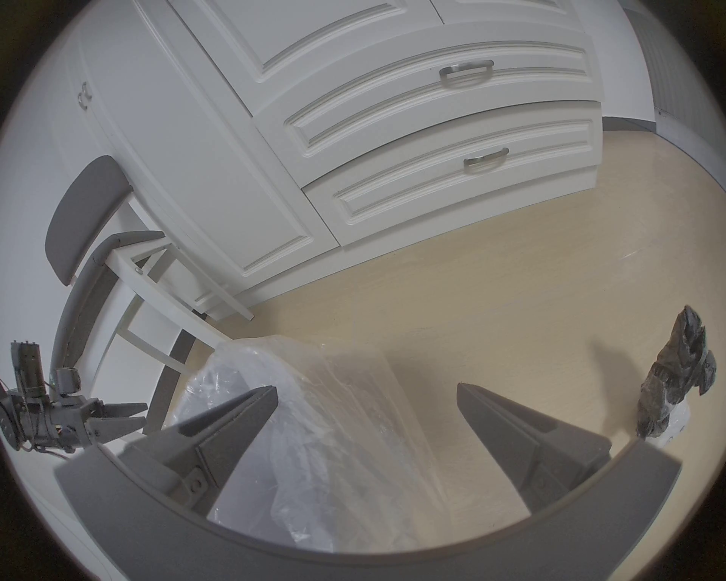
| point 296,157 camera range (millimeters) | 338 |
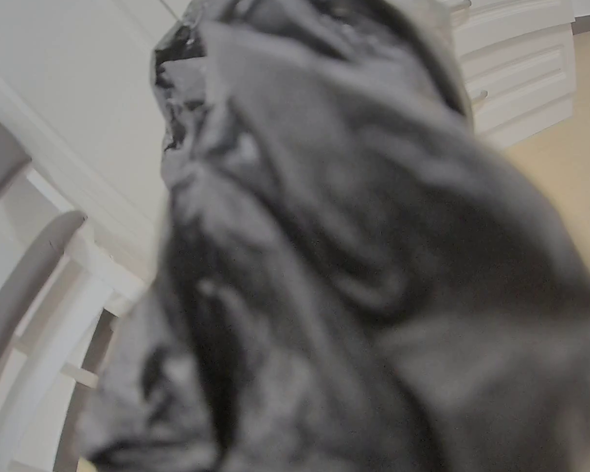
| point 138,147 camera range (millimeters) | 428 |
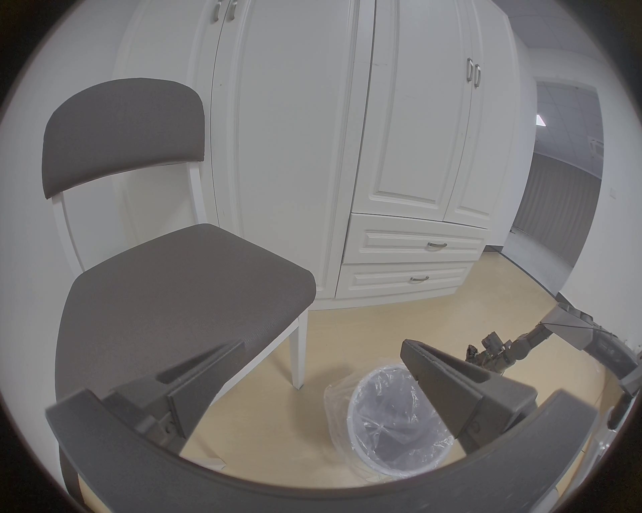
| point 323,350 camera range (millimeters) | 585 |
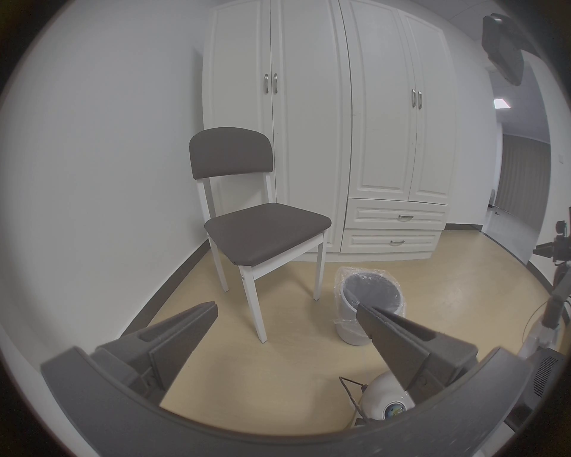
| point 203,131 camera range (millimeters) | 501 |
